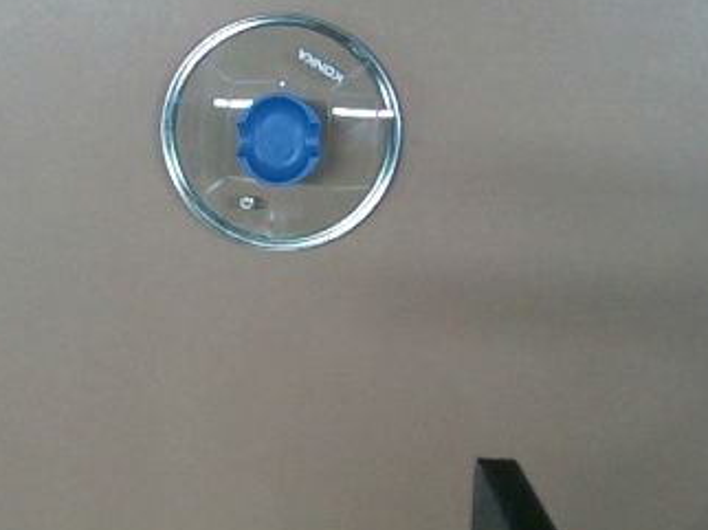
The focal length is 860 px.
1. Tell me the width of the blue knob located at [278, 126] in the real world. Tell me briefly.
I'd estimate 5.3 centimeters.
